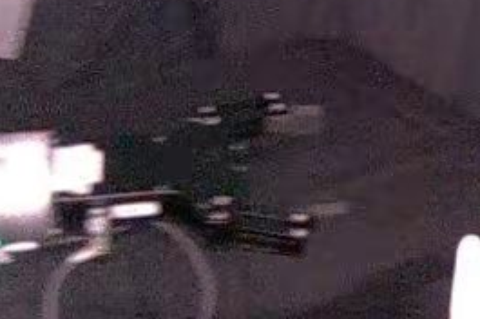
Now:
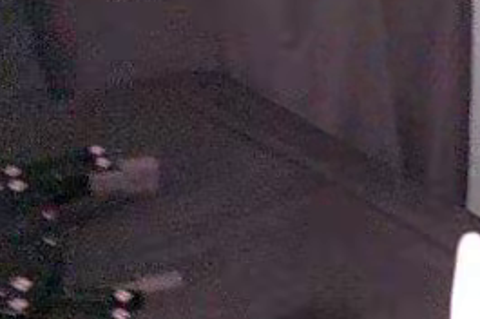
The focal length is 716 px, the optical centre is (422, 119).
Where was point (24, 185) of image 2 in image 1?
[216, 121]
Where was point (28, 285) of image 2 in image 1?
[226, 201]
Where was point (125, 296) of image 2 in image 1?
[301, 217]
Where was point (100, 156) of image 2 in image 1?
[275, 101]
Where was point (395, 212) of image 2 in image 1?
out of view
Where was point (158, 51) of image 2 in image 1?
[291, 20]
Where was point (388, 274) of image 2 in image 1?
out of view
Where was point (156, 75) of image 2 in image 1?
[288, 41]
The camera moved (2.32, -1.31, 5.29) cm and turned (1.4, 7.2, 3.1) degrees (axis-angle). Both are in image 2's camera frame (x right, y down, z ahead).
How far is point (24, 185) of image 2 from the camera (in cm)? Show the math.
Match in image 1: (216, 121)
Lens distortion: small
Without the rotation = (216, 121) rotated by (-1.4, -7.2, -3.1) degrees = (115, 153)
Parallax in x = 115 − 24 = 91 px
Pixels from centre = 115 − 422 = -307 px
Depth = (focal length × move right − pixels from centre × move ahead) / parallax = (716 × 2.32 − (-307) × 5.29) / 91 = (1661.12 − (-1624.03)) / 91 = 3285.15 / 91 = 36.1 cm
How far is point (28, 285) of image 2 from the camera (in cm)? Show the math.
Match in image 1: (226, 201)
Lens distortion: too large to triangulate
Depth ≈ 31.8 cm
